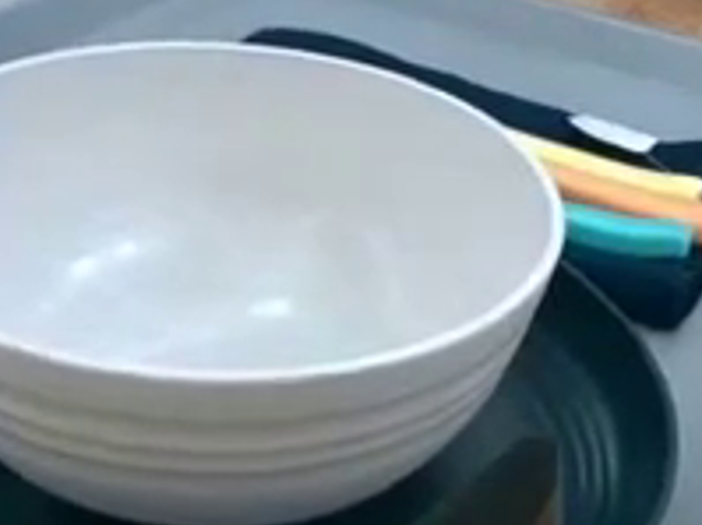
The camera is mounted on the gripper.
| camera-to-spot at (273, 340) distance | 317 mm |
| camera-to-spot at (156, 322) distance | 316 mm |
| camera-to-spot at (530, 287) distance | 234 mm |
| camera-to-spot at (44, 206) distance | 305 mm |
